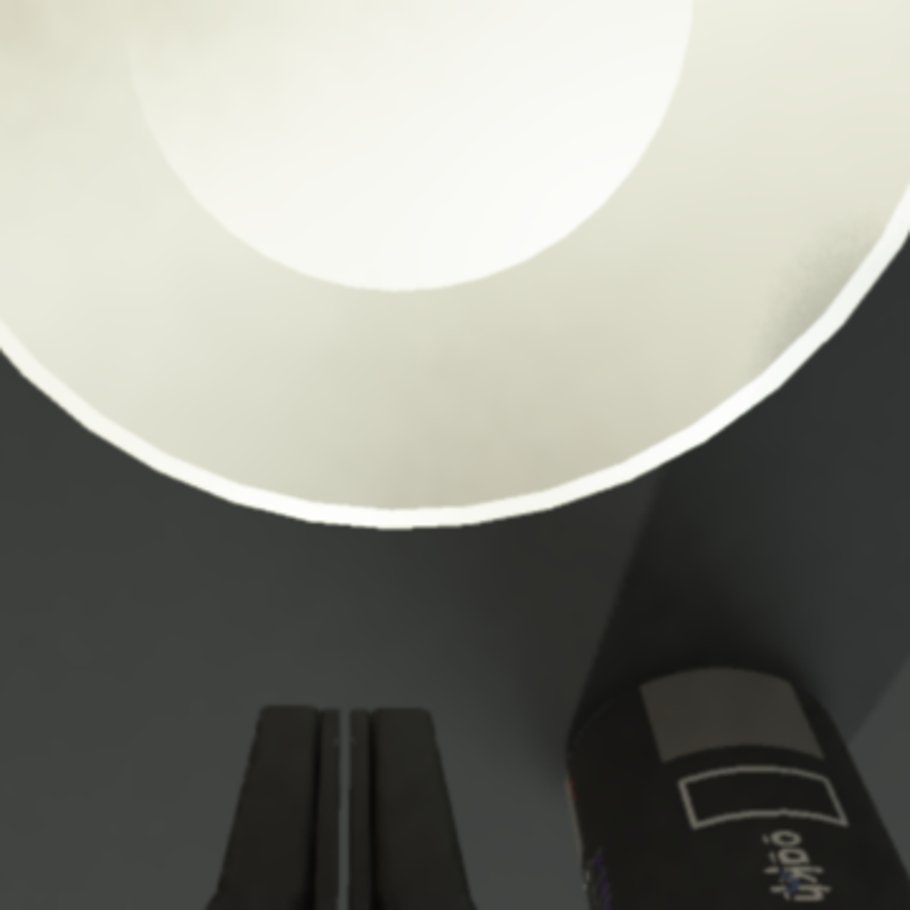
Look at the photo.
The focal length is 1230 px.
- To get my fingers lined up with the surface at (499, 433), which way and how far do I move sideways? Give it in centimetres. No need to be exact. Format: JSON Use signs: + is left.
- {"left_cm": -2}
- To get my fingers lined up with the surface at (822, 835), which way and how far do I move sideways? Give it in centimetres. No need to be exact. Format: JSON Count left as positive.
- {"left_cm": -8}
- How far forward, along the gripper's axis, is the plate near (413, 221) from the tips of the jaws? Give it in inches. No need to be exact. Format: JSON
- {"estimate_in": 4}
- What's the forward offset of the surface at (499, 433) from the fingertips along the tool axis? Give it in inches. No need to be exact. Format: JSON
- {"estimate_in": 3}
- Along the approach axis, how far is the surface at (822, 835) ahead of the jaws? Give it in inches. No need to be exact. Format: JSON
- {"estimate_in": 2}
